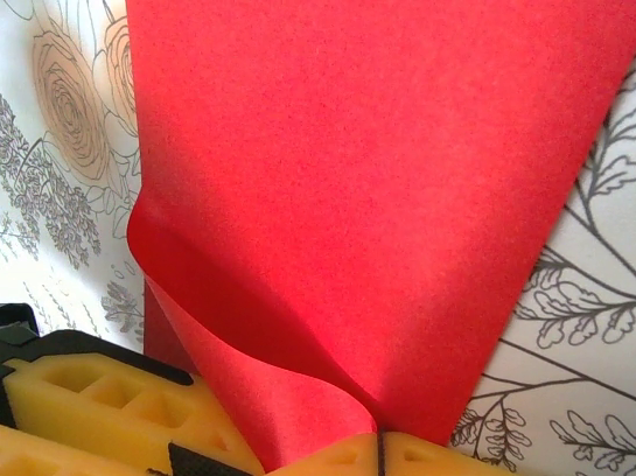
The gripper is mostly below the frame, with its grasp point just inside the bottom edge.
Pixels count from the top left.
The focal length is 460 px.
The side-to-side move that centers the gripper on the red paper at <361, 166> is 0.3cm to the left.
On the wrist cam picture, the red paper at <361, 166> is away from where the fingers aim, vertically, by 5.8cm up.
